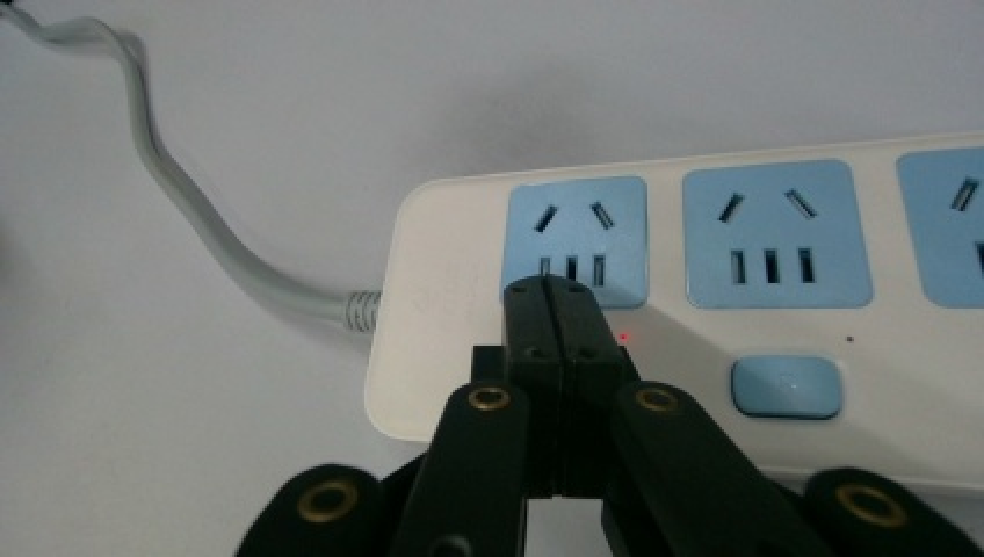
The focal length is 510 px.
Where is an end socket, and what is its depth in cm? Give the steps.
Position in the image: (579, 221)
Endpoints: (504, 242), (646, 242)
Size in pixels = 646 - 504 = 142 px
True size ≈ 3.3 cm
Distance from the camera = focal length * true size / size in pixels = 510 * 3.3 / 142 = 11.9 cm
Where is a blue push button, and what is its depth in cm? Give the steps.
Position in the image: (785, 386)
Endpoints: (786, 356), (786, 418)
Size in pixels = 418 - 356 = 62 px
True size ≈ 1.2 cm
Distance from the camera = focal length * true size / size in pixels = 510 * 1.2 / 62 = 9.9 cm
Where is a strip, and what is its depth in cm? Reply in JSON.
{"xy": [449, 288], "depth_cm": 12.5}
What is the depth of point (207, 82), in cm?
24.5
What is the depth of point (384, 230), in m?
0.17
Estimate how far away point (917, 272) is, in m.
0.10
